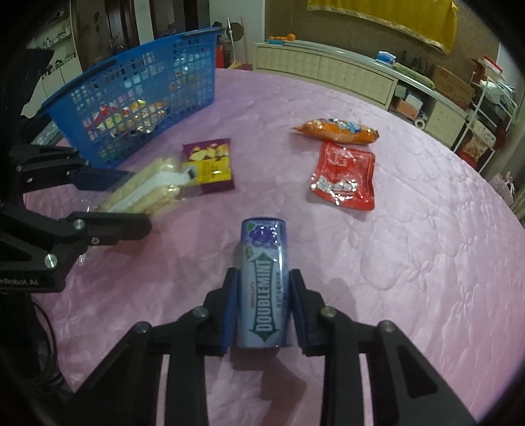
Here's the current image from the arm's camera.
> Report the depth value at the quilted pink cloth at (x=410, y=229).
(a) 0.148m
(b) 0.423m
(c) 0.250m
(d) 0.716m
a
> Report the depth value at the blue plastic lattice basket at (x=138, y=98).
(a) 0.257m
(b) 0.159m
b
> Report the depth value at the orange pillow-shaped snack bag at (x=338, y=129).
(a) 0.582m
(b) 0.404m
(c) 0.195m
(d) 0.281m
c
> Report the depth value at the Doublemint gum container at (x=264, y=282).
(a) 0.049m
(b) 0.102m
b
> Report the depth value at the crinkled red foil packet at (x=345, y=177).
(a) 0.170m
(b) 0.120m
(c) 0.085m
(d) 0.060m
a
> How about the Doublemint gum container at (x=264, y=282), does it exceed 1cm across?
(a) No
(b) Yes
b
